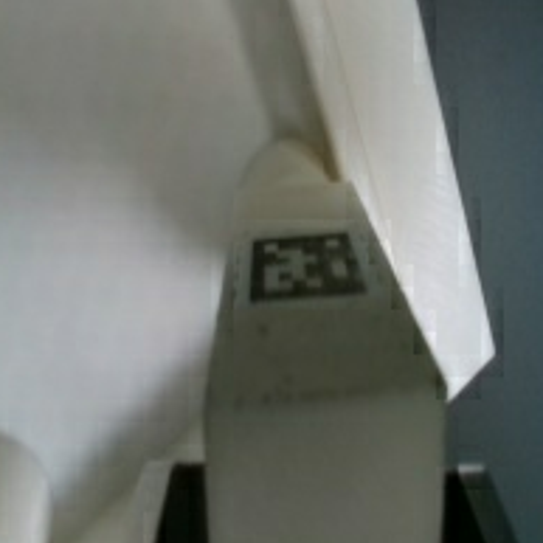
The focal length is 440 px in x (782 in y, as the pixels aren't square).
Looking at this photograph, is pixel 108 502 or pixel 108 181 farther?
pixel 108 502

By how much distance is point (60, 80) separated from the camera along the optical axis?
0.435 ft

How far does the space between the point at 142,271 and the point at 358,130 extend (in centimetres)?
7.5

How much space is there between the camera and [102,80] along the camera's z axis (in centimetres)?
13.4

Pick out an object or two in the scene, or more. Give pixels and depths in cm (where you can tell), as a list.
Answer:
- white tabletop [105,175]: 13.9 cm
- leg [313,372]

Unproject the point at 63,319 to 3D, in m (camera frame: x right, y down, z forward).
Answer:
(-0.068, 0.009, 0.147)

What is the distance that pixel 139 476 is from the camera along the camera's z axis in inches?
6.33

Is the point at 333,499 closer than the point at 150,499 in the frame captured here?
Yes

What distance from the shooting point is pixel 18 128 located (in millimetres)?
135

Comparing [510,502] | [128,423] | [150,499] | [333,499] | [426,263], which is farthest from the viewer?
[510,502]

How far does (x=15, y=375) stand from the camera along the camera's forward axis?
0.492 ft

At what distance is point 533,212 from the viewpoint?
0.513 feet

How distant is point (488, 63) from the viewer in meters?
0.145

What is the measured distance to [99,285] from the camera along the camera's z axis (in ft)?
0.480

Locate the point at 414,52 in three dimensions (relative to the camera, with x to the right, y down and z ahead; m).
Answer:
(0.037, -0.032, 0.114)

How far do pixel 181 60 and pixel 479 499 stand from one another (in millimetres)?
103
